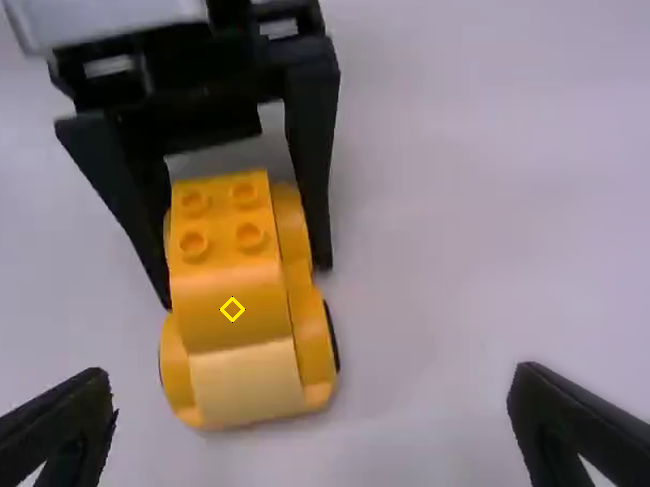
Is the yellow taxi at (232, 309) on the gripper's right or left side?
My answer: left.
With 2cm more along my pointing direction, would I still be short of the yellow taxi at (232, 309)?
yes
